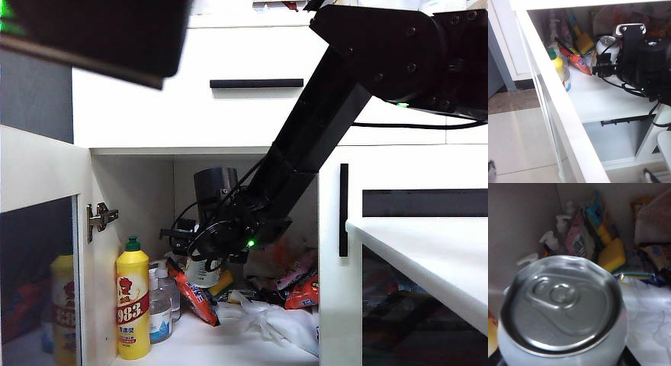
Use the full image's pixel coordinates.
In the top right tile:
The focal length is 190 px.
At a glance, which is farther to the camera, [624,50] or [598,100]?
[598,100]

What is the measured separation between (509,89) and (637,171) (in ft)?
3.58

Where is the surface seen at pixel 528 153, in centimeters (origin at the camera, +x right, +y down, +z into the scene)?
(-31.6, 38.0, 116.6)

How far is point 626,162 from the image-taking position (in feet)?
3.38

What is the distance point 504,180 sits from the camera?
1053mm

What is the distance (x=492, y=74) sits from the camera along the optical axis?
1370 mm

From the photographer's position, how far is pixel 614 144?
3.514 feet

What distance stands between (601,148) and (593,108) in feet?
1.44

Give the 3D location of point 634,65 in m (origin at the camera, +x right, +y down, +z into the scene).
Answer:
(0.113, -0.053, 0.388)

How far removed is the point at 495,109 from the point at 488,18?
64.6 cm

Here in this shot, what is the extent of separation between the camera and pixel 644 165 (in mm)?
1068

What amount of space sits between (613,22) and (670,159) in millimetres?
687

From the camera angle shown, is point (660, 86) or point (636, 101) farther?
point (636, 101)

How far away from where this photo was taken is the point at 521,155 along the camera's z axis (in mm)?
1155

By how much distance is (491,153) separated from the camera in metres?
1.17

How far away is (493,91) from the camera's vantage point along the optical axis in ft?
4.73

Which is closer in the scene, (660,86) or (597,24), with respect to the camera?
(660,86)

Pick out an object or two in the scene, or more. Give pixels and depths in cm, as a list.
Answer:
- tiled floor (502, 136): 125.1 cm
- shelf (601, 100): 73.2 cm
